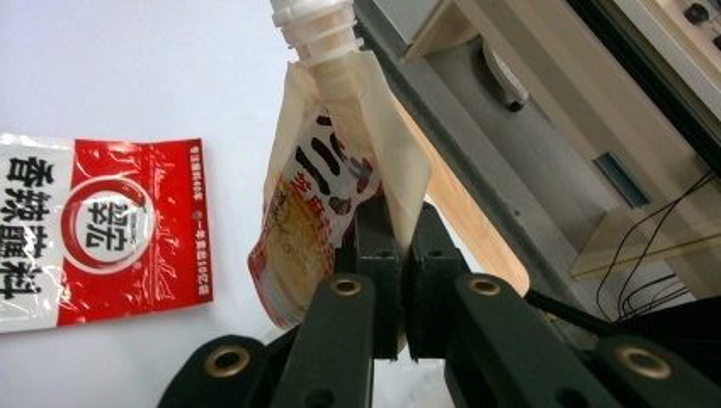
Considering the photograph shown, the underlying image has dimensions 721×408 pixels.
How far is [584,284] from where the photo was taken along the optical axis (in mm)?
1469

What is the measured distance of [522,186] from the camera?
1589mm

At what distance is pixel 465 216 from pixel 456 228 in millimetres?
29

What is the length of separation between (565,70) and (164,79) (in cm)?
124.7

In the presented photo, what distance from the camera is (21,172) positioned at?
10.90 inches

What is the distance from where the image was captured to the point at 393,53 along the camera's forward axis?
1.605 meters

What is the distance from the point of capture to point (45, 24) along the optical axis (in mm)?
345

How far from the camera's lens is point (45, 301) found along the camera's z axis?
0.252 metres

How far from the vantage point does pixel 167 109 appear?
36.2 centimetres

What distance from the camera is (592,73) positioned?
115.5 cm

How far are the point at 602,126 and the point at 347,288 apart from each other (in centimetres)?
139.8

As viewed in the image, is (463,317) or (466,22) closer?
(463,317)

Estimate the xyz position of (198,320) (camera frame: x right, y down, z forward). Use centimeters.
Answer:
(-12.9, 9.3, 29.4)

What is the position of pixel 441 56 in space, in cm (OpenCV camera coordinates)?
(38.7, -69.8, 175.4)

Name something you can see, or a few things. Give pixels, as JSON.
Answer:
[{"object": "pouch", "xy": [327, 199]}]

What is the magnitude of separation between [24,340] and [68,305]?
0.030 m

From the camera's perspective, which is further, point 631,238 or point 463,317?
point 631,238

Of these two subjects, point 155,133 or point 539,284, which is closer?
point 155,133
